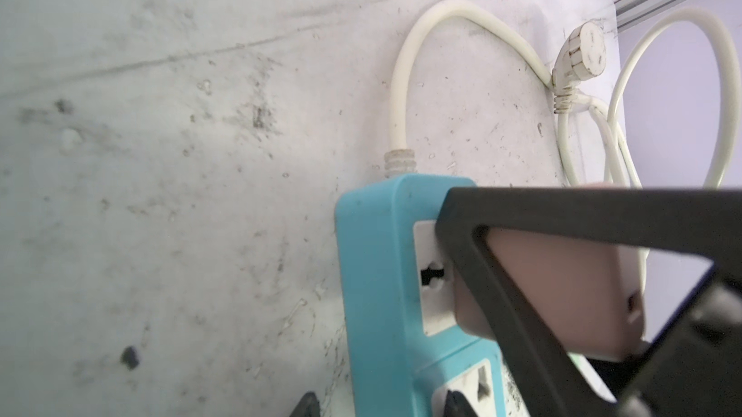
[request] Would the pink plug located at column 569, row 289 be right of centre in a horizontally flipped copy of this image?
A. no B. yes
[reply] A
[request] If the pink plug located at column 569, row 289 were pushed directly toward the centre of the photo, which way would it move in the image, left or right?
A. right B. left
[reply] B
